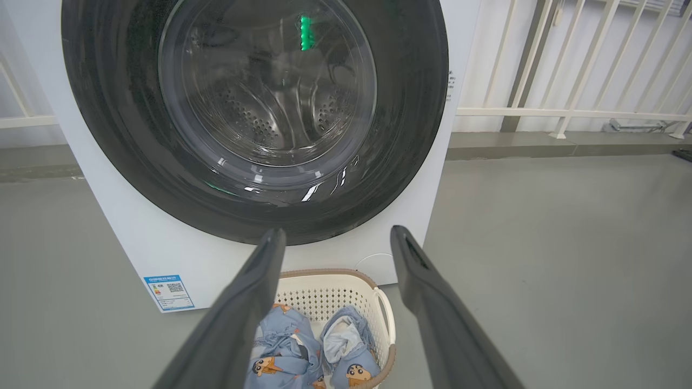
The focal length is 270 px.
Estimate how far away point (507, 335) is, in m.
0.559
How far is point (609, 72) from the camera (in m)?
1.371
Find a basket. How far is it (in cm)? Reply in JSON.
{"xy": [318, 290], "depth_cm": 54.2}
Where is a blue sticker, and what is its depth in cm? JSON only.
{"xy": [166, 287], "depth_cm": 51.6}
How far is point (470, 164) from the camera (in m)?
1.338
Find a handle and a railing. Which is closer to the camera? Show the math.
Handle: at (380, 295), depth ≈ 46.4 cm
Railing: at (623, 96), depth ≈ 146.6 cm
Compare the depths: 46.4 < 146.6
Answer: handle
